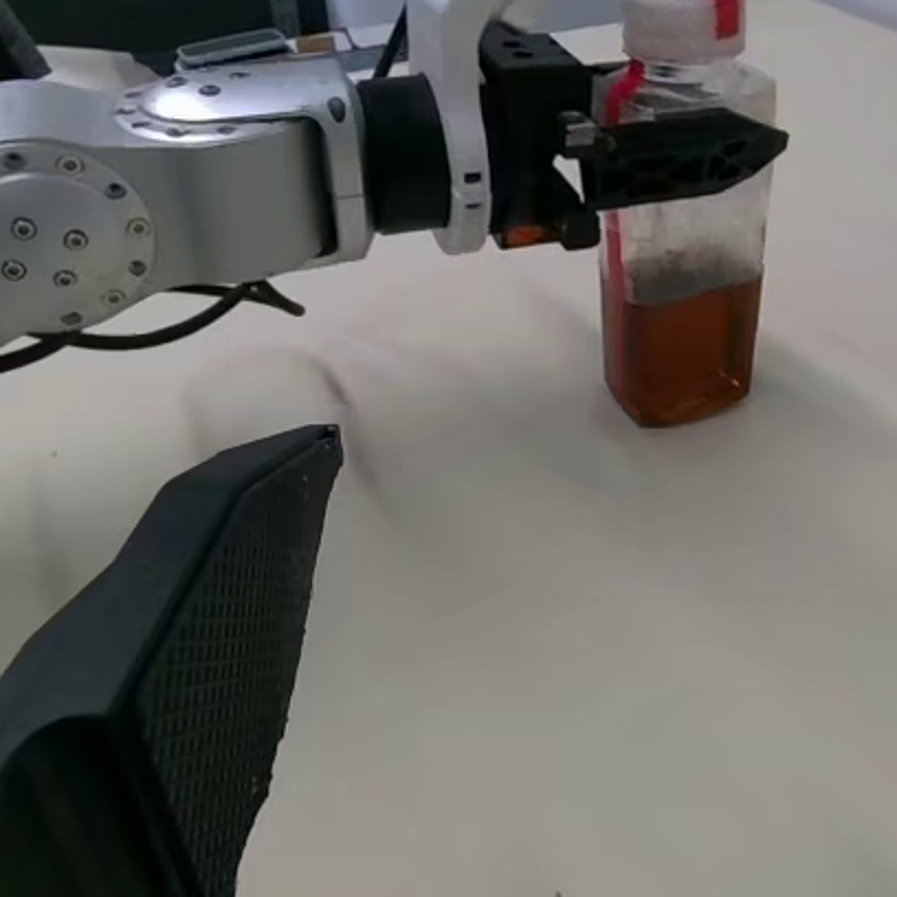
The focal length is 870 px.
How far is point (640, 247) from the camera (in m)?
0.294
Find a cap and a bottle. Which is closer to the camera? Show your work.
Cap: at (687, 23), depth ≈ 26.0 cm
Bottle: at (682, 260), depth ≈ 30.3 cm
Compare the depths: 26.0 < 30.3
Answer: cap
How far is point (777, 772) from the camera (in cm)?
22.8
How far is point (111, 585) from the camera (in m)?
0.066
